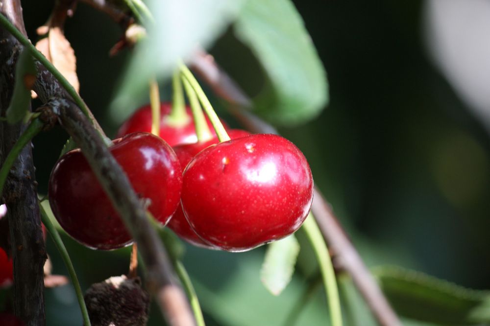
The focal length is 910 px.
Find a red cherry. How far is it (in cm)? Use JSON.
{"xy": [94, 202], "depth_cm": 13.6}
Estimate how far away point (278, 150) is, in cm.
14.7
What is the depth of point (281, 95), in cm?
13.0
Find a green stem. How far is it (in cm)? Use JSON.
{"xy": [66, 263], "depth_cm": 14.7}
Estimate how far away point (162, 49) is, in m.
0.114
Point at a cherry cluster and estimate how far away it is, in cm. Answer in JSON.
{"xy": [189, 185], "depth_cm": 14.6}
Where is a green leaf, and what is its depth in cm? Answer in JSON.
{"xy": [21, 87], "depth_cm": 12.5}
